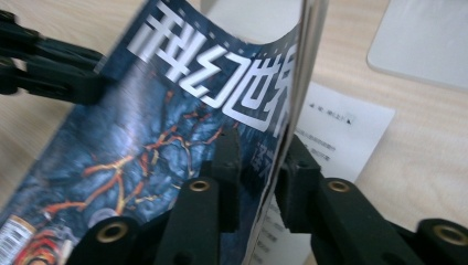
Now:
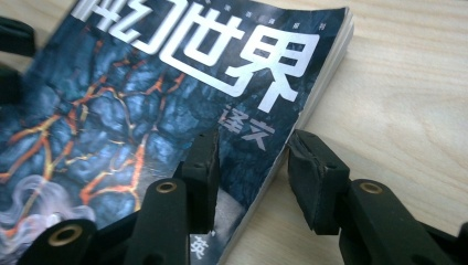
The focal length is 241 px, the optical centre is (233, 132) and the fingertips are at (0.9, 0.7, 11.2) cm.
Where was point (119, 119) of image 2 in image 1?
[183, 166]
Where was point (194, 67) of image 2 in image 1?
[246, 114]
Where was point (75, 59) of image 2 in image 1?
[145, 104]
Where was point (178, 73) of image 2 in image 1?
[233, 122]
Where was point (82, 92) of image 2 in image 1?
[154, 138]
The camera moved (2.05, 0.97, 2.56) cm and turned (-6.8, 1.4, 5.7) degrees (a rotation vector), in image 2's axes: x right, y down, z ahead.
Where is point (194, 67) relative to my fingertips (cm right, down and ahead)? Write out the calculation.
Match in image 1: (246, 114)
Lens distortion: small
With the camera's turn undone = (246, 114) rotated by (6.8, -1.4, -5.7) degrees = (237, 84)
Parallax in x = 237 - 194 = 43 px
Pixels from centre = 237 - 233 = 4 px
Depth = (focal length · move right - pixels from centre · move ahead) / parallax = (241 · 2.05 - 4 · 2.56) / 43 = (494.05 - 10.24) / 43 = 483.81 / 43 = 11.3 cm
Right of the camera = (x - centre x) · depth / focal length = (194 - 233) · 11.3 / 241 = -1.8 cm
Down from the camera = (y - centre y) · depth / focal length = (67 - 132) · 11.3 / 241 = -3.0 cm
From the fingertips = (right, down, depth) - fingertips = (-1.8, -3.0, 11.3) - (0.9, 0.7, 11.2) = (-2.7, -3.7, 0.1) cm
Between the fingers? no
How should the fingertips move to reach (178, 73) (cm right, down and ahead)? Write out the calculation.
Match in image 1: (233, 122)
Lens distortion: small
With the camera's turn undone = (233, 122) rotated by (6.8, -1.4, -5.7) degrees = (225, 93)
Parallax in x = 225 - 178 = 47 px
Pixels from centre = 225 - 233 = -8 px
Depth = (focal length · move right - pixels from centre · move ahead) / parallax = (241 · 2.05 - (-8) · 2.56) / 47 = (494.05 - (-20.48)) / 47 = 514.53 / 47 = 10.9 cm
Right of the camera = (x - centre x) · depth / focal length = (178 - 233) · 10.9 / 241 = -2.5 cm
Down from the camera = (y - centre y) · depth / focal length = (73 - 132) · 10.9 / 241 = -2.7 cm
From the fingertips = (right, down, depth) - fingertips = (-2.5, -2.7, 10.9) - (0.9, 0.7, 11.2) = (-3.4, -3.4, -0.3) cm
Between the fingers? no
